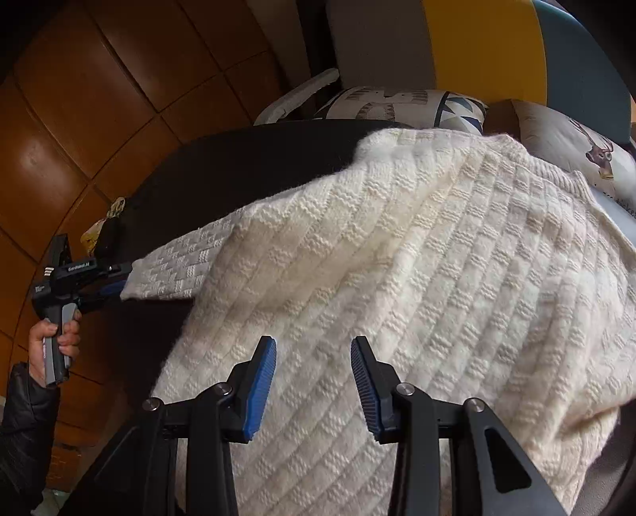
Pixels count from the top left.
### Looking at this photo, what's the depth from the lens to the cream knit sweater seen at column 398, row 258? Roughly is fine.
Its depth is about 17cm.

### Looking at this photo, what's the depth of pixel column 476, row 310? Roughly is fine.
Its depth is about 14cm.

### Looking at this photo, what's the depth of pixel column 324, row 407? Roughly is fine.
Its depth is about 14cm.

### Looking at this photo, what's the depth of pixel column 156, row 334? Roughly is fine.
Its depth is about 26cm.

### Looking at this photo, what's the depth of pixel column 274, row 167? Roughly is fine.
Its depth is about 35cm.

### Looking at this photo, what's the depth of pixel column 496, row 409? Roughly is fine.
Its depth is about 10cm.

